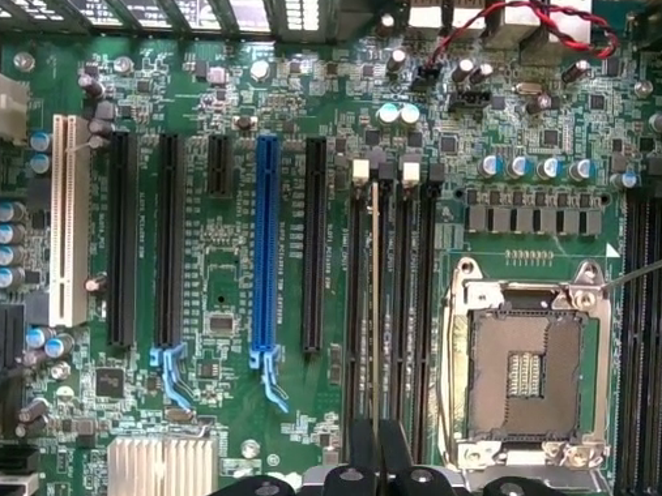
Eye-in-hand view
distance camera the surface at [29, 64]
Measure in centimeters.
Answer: It's 22.1 cm away.
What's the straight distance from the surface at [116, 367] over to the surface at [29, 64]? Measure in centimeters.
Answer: About 13.7 cm, straight-line.
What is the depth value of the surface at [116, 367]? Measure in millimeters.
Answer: 227 mm, roughly.
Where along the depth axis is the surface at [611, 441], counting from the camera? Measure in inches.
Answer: It's about 9.2 in away.
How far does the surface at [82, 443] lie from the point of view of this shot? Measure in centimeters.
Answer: Roughly 22.6 cm from the viewpoint.
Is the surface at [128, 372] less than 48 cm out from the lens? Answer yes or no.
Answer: yes
